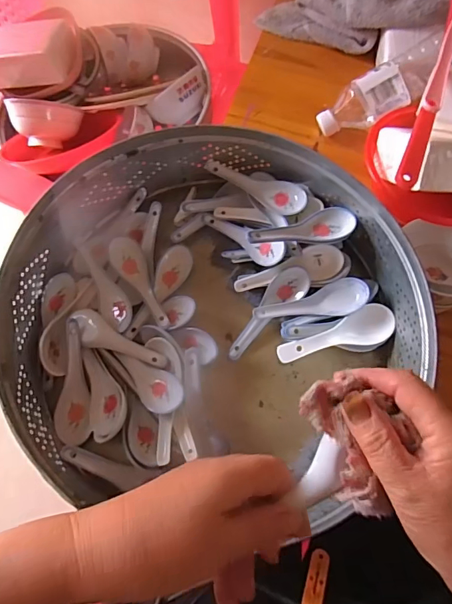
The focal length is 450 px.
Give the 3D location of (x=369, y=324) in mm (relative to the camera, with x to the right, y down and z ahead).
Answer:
(156, 23, 484)

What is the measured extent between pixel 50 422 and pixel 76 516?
0.236 meters

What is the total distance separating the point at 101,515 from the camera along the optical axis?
0.823ft

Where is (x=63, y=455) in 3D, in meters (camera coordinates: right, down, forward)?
(-0.149, 0.140, 0.426)

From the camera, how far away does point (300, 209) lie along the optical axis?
0.504 meters

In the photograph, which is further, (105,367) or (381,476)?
(105,367)

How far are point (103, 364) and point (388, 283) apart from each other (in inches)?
12.63

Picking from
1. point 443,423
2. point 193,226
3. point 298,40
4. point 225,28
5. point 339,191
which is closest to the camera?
point 443,423

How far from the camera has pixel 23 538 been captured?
0.244 meters

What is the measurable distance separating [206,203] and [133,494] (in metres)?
0.357

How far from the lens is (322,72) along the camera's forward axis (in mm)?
610

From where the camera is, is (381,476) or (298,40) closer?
(381,476)

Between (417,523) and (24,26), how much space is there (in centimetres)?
78.9

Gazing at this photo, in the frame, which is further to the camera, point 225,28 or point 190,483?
point 225,28

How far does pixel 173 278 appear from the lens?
0.529 meters

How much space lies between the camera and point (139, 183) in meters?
0.528

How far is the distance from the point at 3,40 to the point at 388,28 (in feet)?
1.821

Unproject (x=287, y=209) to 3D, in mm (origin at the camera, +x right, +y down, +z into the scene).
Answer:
(71, -108, 509)

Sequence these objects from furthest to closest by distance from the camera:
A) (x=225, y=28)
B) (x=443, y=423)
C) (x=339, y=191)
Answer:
(x=225, y=28) > (x=339, y=191) > (x=443, y=423)

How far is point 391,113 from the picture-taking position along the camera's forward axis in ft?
1.788

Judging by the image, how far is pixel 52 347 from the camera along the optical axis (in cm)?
49.4

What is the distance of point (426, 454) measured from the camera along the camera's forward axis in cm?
28.0

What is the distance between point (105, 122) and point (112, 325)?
0.386 metres
